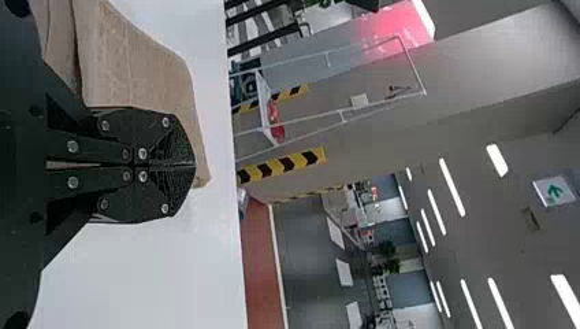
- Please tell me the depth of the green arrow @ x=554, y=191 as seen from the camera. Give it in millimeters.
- The green arrow @ x=554, y=191 sits about 2514mm away.
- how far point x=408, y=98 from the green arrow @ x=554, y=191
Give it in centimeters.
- Around 163.5cm, point to point.
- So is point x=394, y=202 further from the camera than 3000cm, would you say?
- No
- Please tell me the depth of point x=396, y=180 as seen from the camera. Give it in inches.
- That's 526.9in.
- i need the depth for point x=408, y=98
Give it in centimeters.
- That's 209.6cm.
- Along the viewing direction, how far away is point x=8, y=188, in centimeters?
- Roughly 10.3cm.
